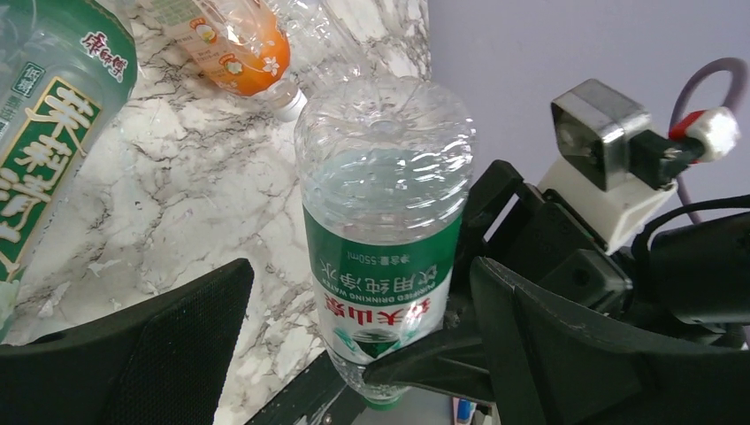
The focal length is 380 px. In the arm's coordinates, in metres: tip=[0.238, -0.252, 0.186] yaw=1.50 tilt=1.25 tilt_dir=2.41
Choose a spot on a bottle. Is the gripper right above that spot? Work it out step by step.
Bottle: at (384, 130)
Going straight down, the gripper lands at: (359, 265)
Gap right in the picture ≈ -0.013 m, after correcting for the viewing angle (in raw pixels, the point is right of the landing spot)
Gap up in the picture ≈ 0.048 m
Picture right, in the arm's axes = (cos(yaw), sin(yaw)) = (cos(1.50), sin(1.50)) = (0.071, 0.997)
Picture up, in the arm's axes = (-sin(yaw), cos(yaw)) = (-0.997, 0.071)
Move = gap right * picture right + gap up * picture up = -0.013 * (0.071, 0.997) + 0.048 * (-0.997, 0.071) = (-0.049, -0.010) m
New position = tip + move = (0.238, -0.252) + (-0.049, -0.010) = (0.189, -0.262) m
Length of the move = sqrt((-0.049)^2 + (-0.010)^2) = 0.050 m
Lined up (within 0.02 m)? 0.050 >= 0.02, so no
